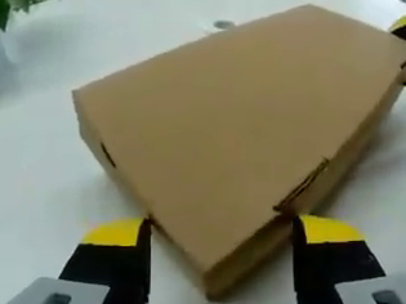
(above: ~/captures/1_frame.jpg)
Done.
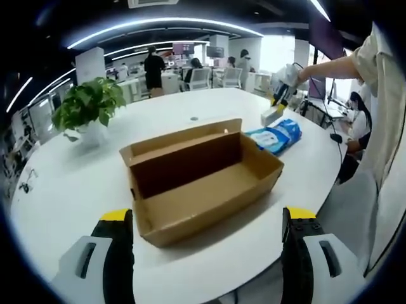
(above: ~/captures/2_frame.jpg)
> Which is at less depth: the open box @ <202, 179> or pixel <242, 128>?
The open box @ <202, 179>.
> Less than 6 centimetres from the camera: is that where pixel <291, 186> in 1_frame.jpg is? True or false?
False.
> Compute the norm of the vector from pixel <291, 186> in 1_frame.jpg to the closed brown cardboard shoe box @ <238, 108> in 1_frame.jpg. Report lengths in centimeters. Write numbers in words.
Six centimetres.
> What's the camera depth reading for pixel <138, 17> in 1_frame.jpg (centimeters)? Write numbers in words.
Fifty-two centimetres.
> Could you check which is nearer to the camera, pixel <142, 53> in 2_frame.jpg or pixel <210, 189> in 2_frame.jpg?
Pixel <210, 189> in 2_frame.jpg.
